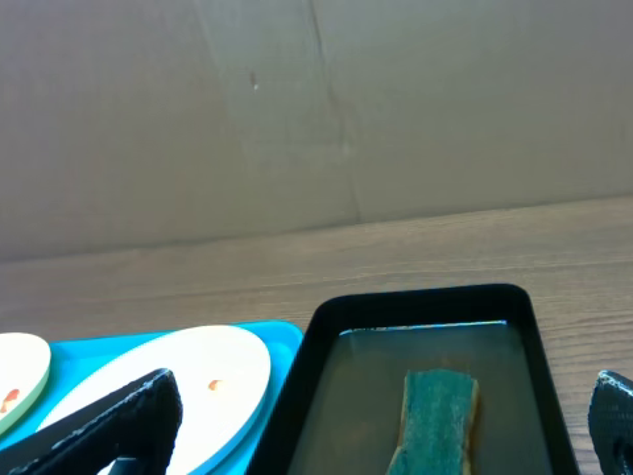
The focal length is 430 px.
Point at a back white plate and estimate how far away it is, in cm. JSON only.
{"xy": [190, 376], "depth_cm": 39.1}
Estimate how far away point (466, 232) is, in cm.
56.5
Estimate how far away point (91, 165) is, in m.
0.666
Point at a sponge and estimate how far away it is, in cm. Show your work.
Pixel: (438, 416)
Opposite edges: (402, 420), (472, 427)
Size in the image = sqrt((472 - 402)^2 + (427 - 420)^2) = 70 px
Real size: about 4.4 cm
Distance = focal length * real size / size in the image = 430 * 4.4 / 70 = 27.0 cm
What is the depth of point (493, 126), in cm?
56.1
